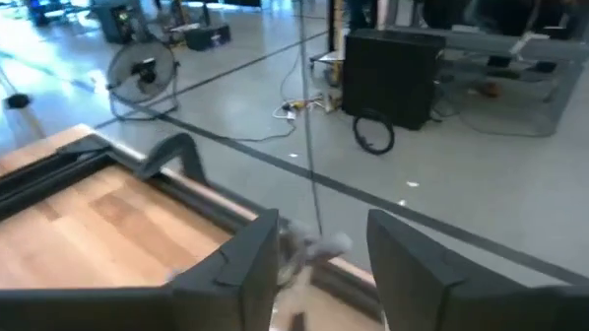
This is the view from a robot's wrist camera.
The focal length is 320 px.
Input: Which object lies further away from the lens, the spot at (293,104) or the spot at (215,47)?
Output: spot at (215,47)
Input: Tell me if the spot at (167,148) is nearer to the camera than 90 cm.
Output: Yes.
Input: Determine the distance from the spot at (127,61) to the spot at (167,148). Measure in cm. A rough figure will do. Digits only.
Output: 237
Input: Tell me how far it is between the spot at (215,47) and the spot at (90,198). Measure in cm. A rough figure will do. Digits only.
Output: 379
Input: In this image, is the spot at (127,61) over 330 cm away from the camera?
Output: No.
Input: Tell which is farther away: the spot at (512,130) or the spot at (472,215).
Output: spot at (512,130)
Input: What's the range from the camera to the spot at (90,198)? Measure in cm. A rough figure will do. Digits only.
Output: 41
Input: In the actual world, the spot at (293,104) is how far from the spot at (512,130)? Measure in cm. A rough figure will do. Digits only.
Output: 150
